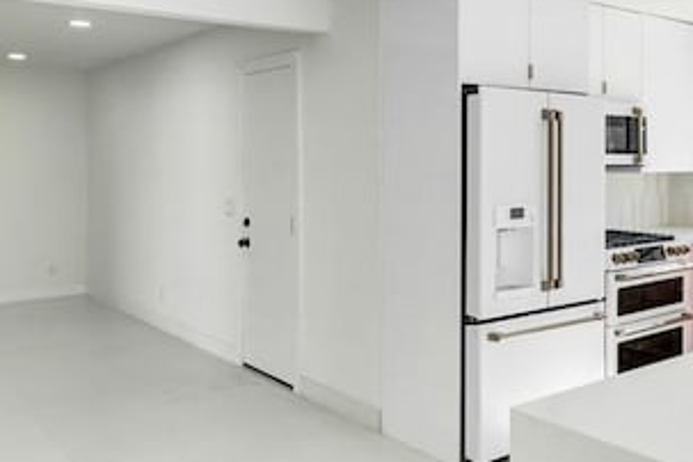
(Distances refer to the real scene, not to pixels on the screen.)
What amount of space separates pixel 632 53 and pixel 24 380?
457 centimetres

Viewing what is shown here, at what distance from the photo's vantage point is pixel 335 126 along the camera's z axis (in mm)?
4570

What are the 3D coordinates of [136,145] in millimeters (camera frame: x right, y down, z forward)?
(-1903, -819, 7593)

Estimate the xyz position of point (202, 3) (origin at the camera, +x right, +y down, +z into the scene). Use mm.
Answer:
(-742, -1198, 4161)

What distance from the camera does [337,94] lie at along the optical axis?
4.53 meters

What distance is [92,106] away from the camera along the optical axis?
343 inches

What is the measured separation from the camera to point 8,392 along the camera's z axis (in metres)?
5.48

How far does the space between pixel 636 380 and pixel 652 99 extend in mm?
3643

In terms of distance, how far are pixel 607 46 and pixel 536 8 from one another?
3.34 ft

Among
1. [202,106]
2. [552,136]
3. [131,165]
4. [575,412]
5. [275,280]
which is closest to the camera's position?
[575,412]

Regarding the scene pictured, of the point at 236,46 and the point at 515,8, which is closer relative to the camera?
the point at 515,8

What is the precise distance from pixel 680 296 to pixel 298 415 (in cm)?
241

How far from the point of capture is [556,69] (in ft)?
13.1

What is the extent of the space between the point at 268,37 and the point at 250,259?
1.51 m

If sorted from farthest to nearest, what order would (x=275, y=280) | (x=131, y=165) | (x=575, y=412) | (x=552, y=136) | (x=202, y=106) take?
(x=131, y=165)
(x=202, y=106)
(x=275, y=280)
(x=552, y=136)
(x=575, y=412)

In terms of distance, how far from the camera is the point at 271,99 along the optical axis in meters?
5.19

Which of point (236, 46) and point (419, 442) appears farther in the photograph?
point (236, 46)

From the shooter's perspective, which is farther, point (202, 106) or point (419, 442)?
point (202, 106)

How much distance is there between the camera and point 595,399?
5.72ft

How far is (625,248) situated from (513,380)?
1.15 metres

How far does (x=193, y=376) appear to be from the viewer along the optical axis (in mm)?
5632

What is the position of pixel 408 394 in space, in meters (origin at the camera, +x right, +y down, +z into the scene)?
(0.33, 0.82, 4.07)

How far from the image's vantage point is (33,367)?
6097 mm
